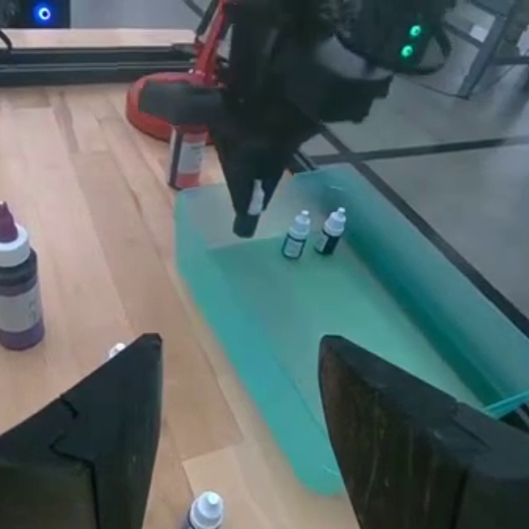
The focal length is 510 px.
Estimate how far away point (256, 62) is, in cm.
33.3
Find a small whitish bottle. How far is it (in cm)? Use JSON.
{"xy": [299, 229], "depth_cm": 46.1}
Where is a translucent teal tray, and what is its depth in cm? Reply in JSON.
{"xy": [383, 292], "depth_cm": 46.6}
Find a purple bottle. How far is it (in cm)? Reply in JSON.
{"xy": [10, 259], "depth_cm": 31.5}
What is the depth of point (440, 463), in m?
0.06
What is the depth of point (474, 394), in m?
0.40
